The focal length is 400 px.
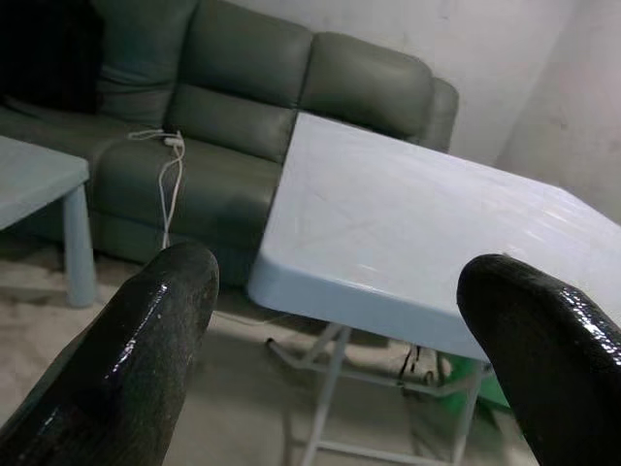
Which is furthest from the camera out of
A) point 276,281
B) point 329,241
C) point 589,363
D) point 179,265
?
point 329,241

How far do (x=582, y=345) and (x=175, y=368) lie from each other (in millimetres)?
71

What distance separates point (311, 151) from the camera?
2.291 feet

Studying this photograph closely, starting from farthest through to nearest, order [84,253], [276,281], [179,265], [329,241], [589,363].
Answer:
[84,253] > [329,241] > [276,281] > [179,265] > [589,363]

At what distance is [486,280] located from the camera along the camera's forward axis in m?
0.09

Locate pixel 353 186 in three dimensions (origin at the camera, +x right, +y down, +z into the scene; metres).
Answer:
(0.057, -0.068, 0.590)

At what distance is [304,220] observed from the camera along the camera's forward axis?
16.51 inches

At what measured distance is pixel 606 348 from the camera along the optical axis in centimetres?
6.1

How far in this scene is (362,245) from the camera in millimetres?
409

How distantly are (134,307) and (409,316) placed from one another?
29.4cm

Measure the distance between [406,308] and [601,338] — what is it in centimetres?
27.3

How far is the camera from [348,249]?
388 mm

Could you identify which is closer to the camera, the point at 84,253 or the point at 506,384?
the point at 506,384

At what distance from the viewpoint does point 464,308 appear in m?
0.10

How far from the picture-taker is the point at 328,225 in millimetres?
428

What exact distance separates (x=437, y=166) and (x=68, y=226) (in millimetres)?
936

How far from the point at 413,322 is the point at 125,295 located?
296 millimetres

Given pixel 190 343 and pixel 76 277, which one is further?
pixel 76 277

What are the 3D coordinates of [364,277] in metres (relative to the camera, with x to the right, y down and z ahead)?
(0.042, 0.039, 0.343)

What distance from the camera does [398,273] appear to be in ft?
1.23

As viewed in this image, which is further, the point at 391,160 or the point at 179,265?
the point at 391,160

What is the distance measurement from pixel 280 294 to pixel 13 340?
3.275 feet

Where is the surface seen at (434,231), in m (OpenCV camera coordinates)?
(0.155, -0.001, 0.515)
